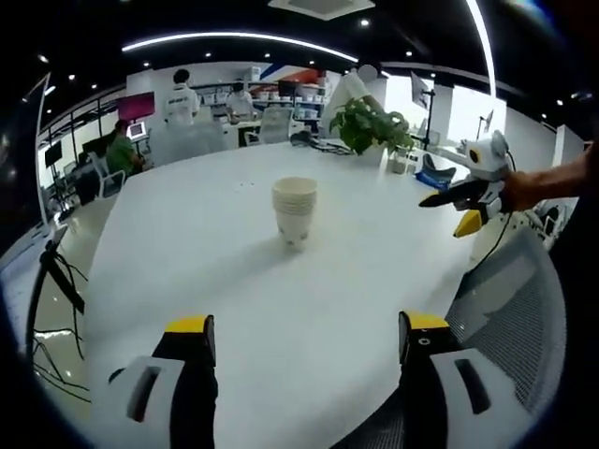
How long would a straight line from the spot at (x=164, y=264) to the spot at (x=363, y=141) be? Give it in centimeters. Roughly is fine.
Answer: 85 centimeters
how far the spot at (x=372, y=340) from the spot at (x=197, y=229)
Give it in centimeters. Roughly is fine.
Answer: 39 centimeters
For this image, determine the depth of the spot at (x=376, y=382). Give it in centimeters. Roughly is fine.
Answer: 16 centimeters
